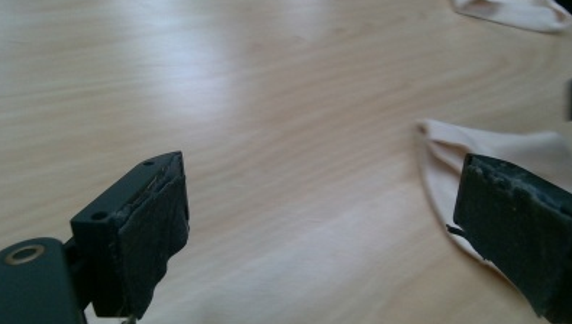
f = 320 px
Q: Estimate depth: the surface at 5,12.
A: 25.7 cm or so.
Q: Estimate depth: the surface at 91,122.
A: 19.1 cm or so.
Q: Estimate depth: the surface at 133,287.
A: 6.8 cm or so.
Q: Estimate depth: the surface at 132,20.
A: 27.1 cm or so.
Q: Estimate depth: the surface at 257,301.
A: 13.6 cm or so.
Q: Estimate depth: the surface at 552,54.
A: 32.5 cm or so.
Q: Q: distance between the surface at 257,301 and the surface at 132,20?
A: It's about 25.7 cm.
